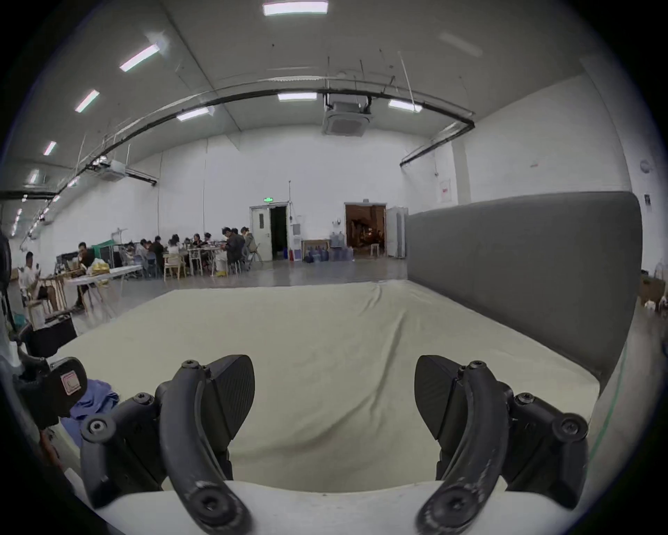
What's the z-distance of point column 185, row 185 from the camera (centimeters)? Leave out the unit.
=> 605.9
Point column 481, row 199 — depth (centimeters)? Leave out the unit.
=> 579.0
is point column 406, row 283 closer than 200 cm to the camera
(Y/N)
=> Y.
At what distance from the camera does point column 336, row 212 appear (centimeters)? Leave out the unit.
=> 709.1
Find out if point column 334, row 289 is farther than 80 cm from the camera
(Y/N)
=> Y.
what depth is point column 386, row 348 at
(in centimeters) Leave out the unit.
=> 59.2
